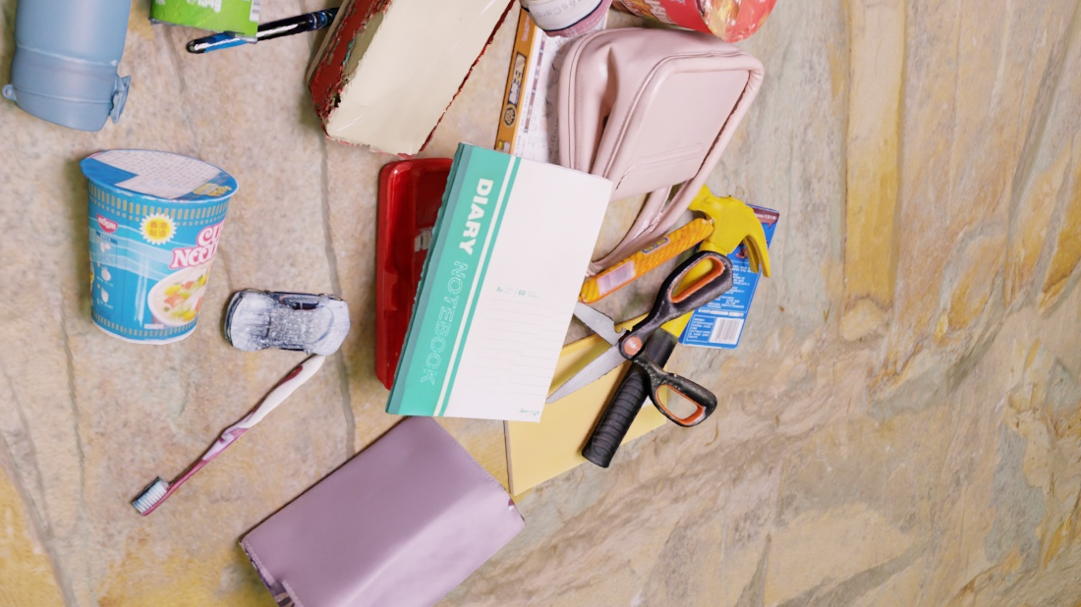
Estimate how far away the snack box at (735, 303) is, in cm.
95.5
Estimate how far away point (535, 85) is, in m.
0.75
